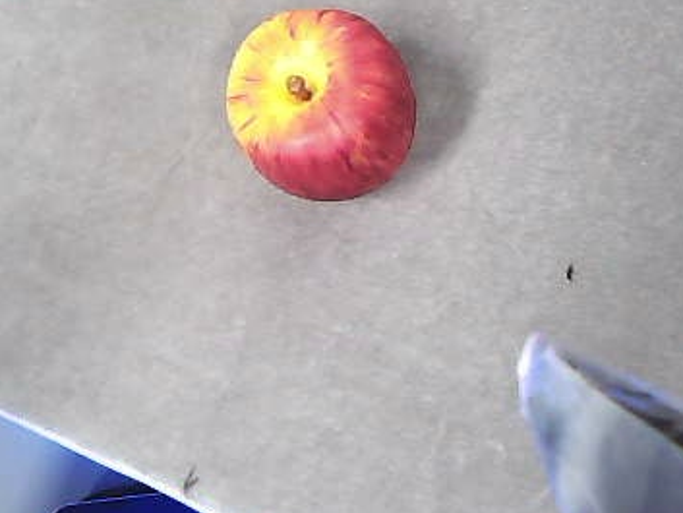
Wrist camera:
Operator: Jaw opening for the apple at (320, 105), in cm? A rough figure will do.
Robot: 7 centimetres
